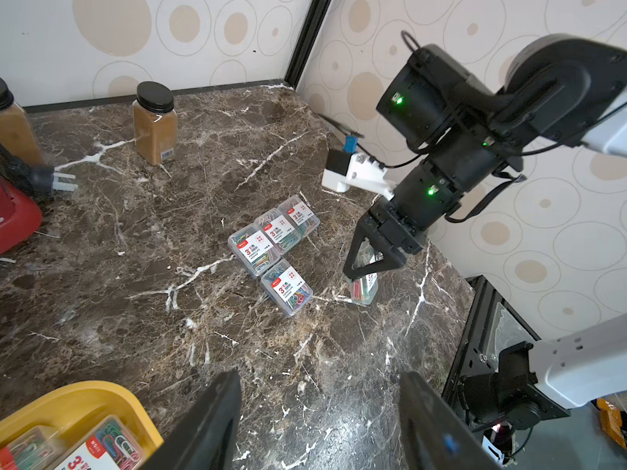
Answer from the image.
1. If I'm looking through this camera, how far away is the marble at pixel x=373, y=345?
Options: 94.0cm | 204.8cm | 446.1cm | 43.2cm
43.2cm
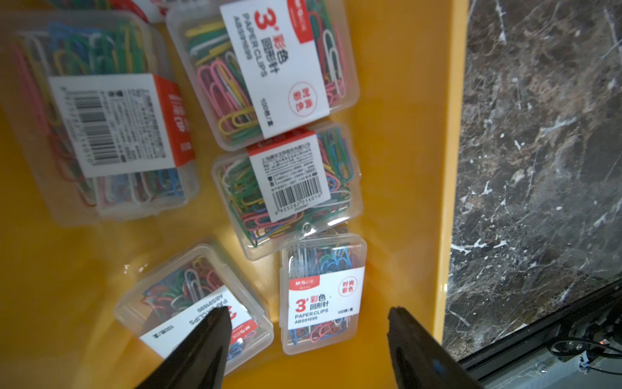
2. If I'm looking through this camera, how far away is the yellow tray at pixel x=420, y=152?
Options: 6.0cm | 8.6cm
8.6cm
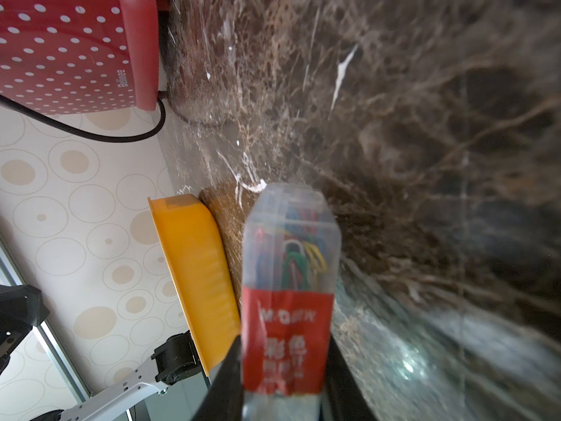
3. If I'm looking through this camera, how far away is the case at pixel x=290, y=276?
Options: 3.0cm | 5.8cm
5.8cm
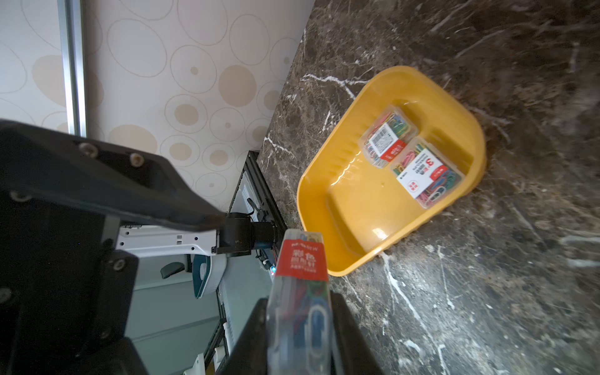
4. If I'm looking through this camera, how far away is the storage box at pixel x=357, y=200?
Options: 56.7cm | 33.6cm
33.6cm
